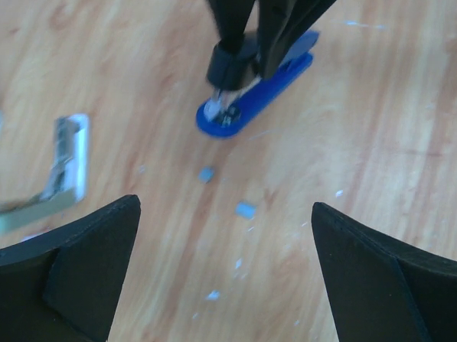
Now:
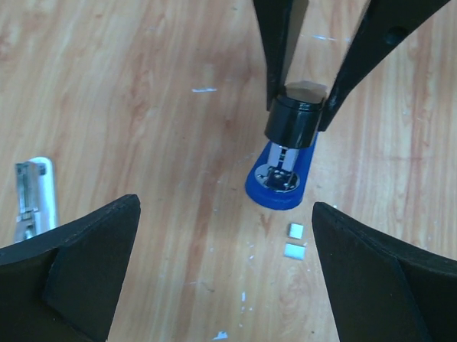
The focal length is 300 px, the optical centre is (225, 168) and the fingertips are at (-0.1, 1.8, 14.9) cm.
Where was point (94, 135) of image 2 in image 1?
[125, 101]
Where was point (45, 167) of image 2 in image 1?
[80, 125]
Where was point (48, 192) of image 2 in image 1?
[81, 147]
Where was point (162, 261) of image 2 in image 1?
[169, 222]
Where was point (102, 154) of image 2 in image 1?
[130, 118]
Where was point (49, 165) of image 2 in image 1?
[85, 122]
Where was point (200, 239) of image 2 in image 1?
[205, 206]
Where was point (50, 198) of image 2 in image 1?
[82, 152]
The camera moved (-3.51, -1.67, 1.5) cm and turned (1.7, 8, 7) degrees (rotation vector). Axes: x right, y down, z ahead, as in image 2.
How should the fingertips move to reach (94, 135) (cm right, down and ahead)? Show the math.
Same point in image 1: (125, 101)
Lens distortion: small
Corrected for the turn = (125, 101) rotated by (-1.7, -8, -7) degrees = (69, 122)
Disparity in x = 69 - 94 = -25 px
Pixels from centre = 69 - 225 = -156 px
Depth = (focal length × move right - pixels from centre × move ahead) / disparity = (300 × (-3.51) - (-156) × 1.5) / (-25) = (-1053 - (-234)) / (-25) = -819 / (-25) = 32.8 cm
Right of the camera = (x - centre x) × depth / focal length = (94 - 225) × 32.8 / 300 = -14.3 cm
Down from the camera = (y - centre y) × depth / focal length = (135 - 168) × 32.8 / 300 = -3.6 cm
Offset = (right, down, depth) - fingertips = (-14.3, -3.6, 32.8) - (-0.1, 1.8, 14.9) = (-14.2, -5.4, 17.9) cm
Between the fingers? no
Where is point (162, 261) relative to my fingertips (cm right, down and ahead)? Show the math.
Same point in image 1: (169, 222)
Lens distortion: small
Corrected for the turn = (169, 222) rotated by (-1.7, -8, -7) degrees = (132, 243)
Disparity in x = 132 - 162 = -30 px
Pixels from centre = 132 - 225 = -93 px
Depth = (focal length × move right - pixels from centre × move ahead) / disparity = (300 × (-3.51) - (-93) × 1.5) / (-30) = (-1053 - (-139.5)) / (-30) = -913.5 / (-30) = 30.4 cm
Right of the camera = (x - centre x) × depth / focal length = (162 - 225) × 30.4 / 300 = -6.4 cm
Down from the camera = (y - centre y) × depth / focal length = (261 - 168) × 30.4 / 300 = 9.4 cm
Offset = (right, down, depth) - fingertips = (-6.4, 9.4, 30.4) - (-0.1, 1.8, 14.9) = (-6.3, 7.6, 15.5) cm
Between the fingers? no
